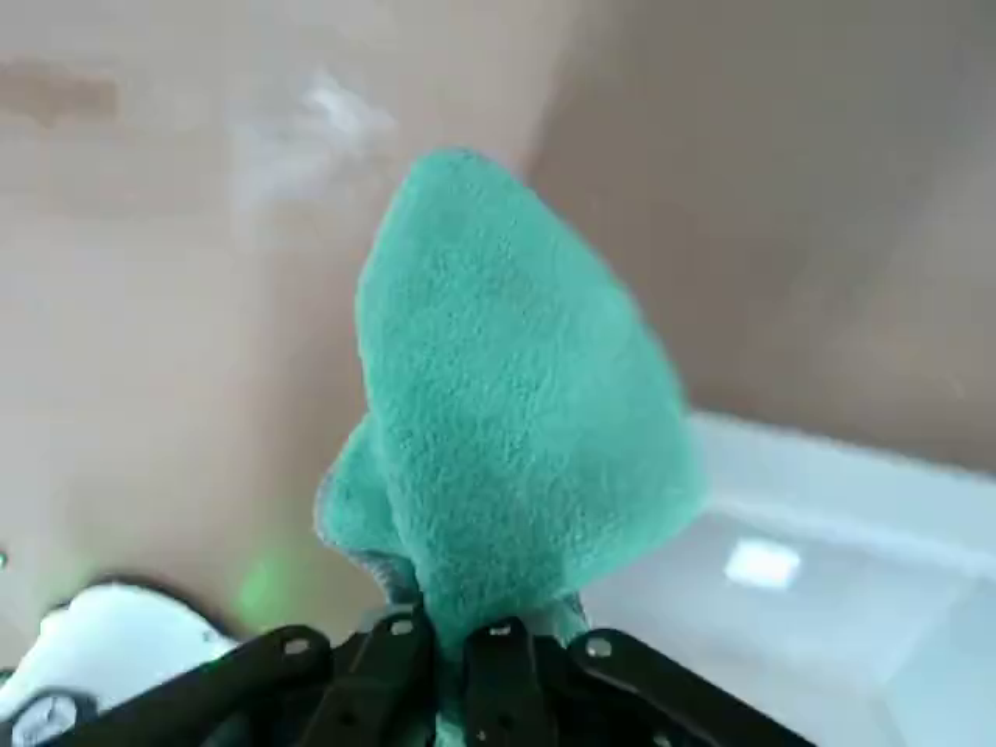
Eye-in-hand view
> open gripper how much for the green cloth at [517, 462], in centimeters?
Around 8.9 cm across.
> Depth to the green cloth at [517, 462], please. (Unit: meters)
I'd estimate 0.132 m.
